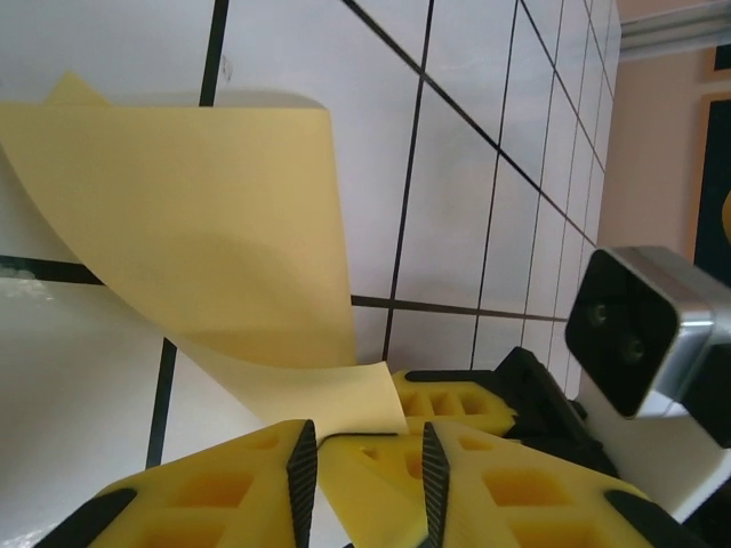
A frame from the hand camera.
the paper sheet located at x=201, y=211 left or right of hand ... Left.
Wrist-cam up/down from the tool axis toward the paper sheet located at x=201, y=211 ... Up.
fingertip advance needed to reach the paper sheet located at x=201, y=211 ... 40 mm.
